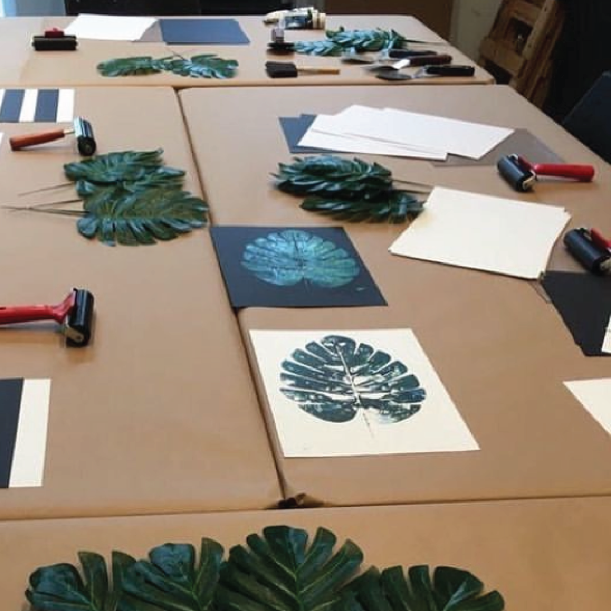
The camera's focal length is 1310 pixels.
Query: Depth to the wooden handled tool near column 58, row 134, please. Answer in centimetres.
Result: The wooden handled tool near column 58, row 134 sits about 247.1 centimetres away.
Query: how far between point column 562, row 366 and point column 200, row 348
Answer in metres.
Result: Straight line: 0.516 metres.
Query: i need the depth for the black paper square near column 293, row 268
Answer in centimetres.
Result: Depth: 206.9 centimetres.
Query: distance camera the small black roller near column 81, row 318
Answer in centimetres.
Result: It's about 188.5 centimetres away.
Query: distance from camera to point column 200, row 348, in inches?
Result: It's 74.3 inches away.
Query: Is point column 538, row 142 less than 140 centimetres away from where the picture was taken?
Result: no
